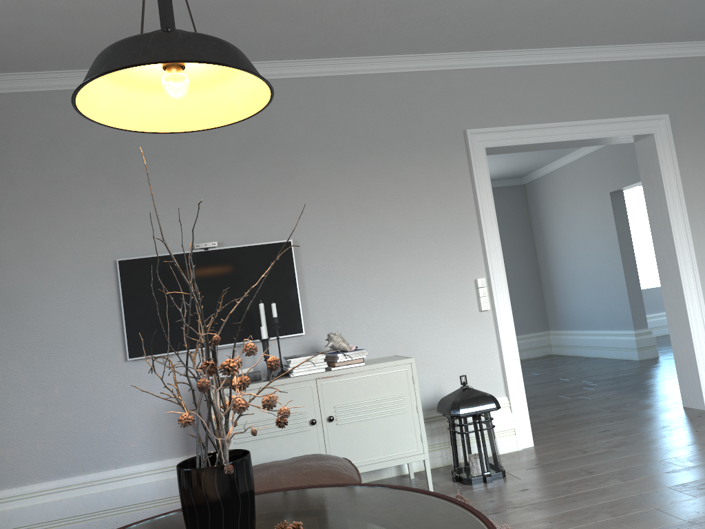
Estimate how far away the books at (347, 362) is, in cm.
358.0
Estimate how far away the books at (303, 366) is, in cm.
351.7
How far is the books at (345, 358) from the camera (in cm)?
356.8
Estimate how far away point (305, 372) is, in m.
3.504
